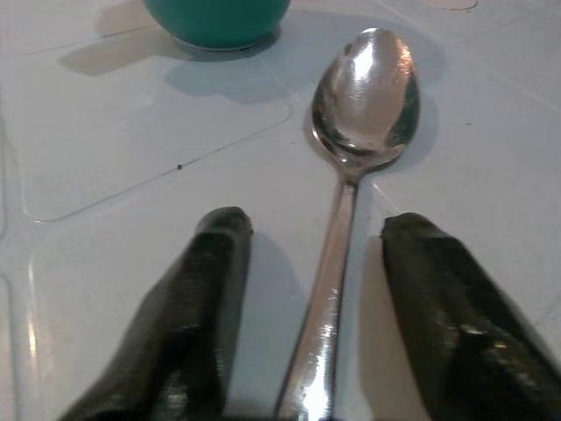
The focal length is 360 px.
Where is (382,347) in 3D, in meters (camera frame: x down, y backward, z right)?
(0.036, -0.088, 0.025)

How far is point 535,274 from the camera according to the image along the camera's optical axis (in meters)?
0.11

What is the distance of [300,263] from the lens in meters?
0.10

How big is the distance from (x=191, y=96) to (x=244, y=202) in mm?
64

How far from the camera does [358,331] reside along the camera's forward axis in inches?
3.57

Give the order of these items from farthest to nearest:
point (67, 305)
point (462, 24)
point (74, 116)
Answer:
1. point (462, 24)
2. point (74, 116)
3. point (67, 305)

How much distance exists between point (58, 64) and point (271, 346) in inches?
6.21

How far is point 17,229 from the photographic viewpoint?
0.11m

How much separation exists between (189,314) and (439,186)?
0.333 ft

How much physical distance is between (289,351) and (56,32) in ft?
0.62

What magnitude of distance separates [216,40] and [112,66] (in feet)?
0.16

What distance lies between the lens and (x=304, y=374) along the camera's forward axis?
0.271 feet

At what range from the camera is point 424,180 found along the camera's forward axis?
0.13m

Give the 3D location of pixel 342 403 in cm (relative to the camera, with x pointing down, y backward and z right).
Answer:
(4.5, -8.0, 1.4)

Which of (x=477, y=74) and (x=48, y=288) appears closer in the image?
(x=48, y=288)

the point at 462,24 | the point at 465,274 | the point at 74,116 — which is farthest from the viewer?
the point at 462,24

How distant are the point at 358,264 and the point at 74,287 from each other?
80 mm

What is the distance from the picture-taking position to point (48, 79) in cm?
15.3

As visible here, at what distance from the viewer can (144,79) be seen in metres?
0.16

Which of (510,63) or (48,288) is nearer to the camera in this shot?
(48,288)

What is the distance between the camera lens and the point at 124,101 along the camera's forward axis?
0.483ft

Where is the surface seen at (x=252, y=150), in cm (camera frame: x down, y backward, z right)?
(-2.0, -13.3, -1.1)

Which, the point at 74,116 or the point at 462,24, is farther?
the point at 462,24
